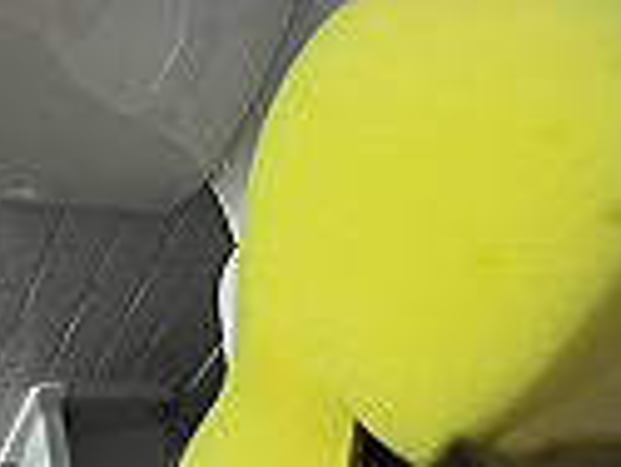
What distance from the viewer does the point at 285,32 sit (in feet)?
1.223

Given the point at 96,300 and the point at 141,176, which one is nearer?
the point at 141,176

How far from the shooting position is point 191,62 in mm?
351

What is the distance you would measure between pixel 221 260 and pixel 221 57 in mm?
514

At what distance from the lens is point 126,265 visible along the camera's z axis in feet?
2.411

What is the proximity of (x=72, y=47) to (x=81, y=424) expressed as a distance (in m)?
0.832

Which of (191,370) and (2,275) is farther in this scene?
(191,370)

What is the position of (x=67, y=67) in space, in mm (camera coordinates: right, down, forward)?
(-170, -116, 309)

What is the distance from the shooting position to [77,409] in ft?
2.792

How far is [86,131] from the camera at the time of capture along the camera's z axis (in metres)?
0.350

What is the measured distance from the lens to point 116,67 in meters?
0.326

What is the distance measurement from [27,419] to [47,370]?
0.370 feet

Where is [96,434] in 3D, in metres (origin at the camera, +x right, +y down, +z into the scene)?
(-0.453, 0.428, 0.930)

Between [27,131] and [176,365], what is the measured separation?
0.746 metres

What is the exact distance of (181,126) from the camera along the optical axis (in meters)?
0.383

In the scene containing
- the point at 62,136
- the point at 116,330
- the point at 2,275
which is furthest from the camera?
the point at 116,330

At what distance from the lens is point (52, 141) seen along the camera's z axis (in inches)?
13.61

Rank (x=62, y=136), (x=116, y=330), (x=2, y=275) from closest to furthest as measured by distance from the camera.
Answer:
(x=62, y=136), (x=2, y=275), (x=116, y=330)

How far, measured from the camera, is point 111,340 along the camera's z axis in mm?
832

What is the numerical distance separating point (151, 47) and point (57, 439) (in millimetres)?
729

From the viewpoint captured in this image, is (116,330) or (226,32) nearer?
(226,32)

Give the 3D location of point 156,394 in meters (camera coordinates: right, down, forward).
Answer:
(-0.334, 0.351, 0.949)

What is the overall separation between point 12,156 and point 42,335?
52.0 centimetres
